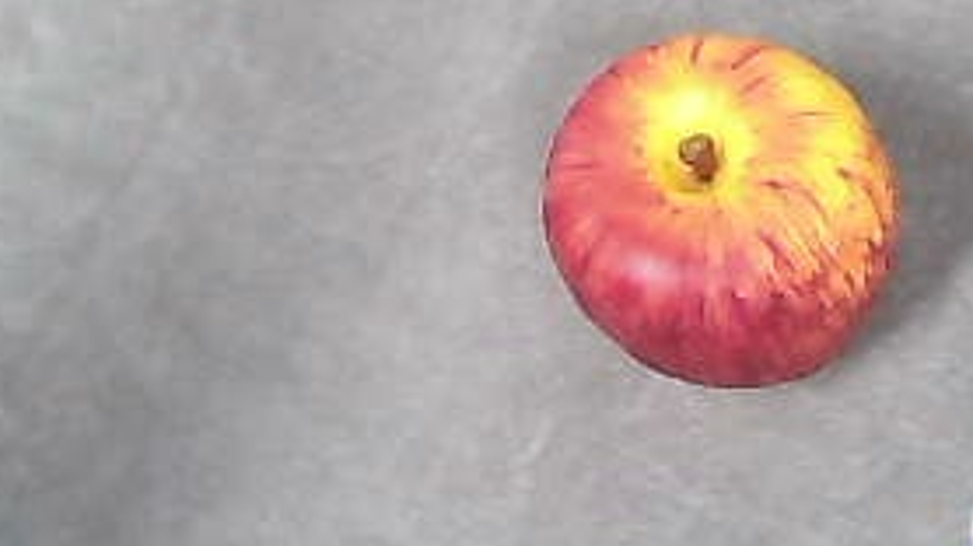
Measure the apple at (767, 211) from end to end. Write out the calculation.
Actual span ~ 6.9 cm
Opposite edges: (544, 211), (897, 211)
Span in pixels = 897 - 544 = 353 px
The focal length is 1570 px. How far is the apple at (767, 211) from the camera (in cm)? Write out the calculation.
Depth = focal length * actual span / span in pixels = 1570 * 6.9 / 353 = 30.7 cm
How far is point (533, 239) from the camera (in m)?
0.386
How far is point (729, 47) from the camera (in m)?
0.319
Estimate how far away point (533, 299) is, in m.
0.380
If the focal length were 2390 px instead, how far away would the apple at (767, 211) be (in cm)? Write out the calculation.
Depth = focal length * actual span / span in pixels = 2390 * 6.9 / 353 = 46.7 cm
